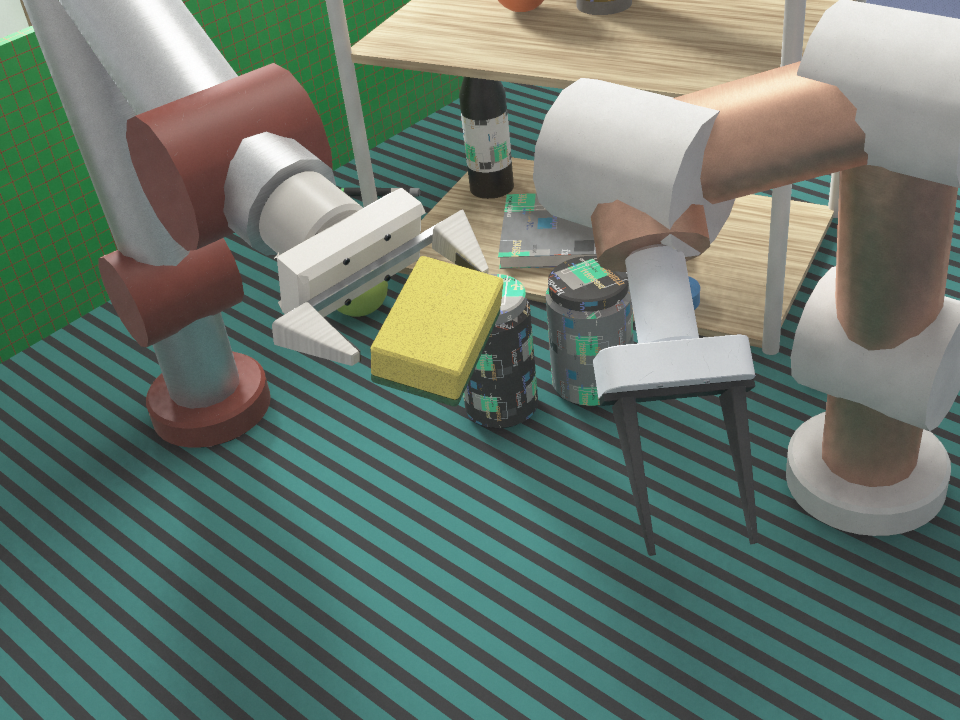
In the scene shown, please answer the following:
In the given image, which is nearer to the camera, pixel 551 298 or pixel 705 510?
pixel 705 510

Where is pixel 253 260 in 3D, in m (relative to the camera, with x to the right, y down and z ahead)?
(-0.294, -0.129, 1.506)

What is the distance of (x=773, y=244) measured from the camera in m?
1.169

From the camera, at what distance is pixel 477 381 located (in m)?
1.163

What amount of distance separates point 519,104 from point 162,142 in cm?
109.7

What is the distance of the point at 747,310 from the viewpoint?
130.3cm

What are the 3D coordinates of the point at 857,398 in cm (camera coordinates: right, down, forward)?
(31.8, 3.2, 97.8)

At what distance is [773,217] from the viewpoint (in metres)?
1.152

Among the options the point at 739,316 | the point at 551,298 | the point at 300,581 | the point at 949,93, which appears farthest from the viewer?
the point at 739,316

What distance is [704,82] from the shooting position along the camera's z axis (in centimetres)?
114.0

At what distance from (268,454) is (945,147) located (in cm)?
72.7

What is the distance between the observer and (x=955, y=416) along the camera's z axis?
1151 mm

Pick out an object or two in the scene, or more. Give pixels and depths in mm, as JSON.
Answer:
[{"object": "sponge", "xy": [436, 331], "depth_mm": 697}, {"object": "bottle", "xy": [486, 137], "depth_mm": 1494}]

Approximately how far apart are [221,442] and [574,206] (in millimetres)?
530

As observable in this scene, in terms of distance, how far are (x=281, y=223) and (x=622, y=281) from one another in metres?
0.481

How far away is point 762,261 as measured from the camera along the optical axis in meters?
1.375

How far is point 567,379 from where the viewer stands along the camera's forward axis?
1.199 meters

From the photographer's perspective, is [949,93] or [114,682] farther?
[114,682]
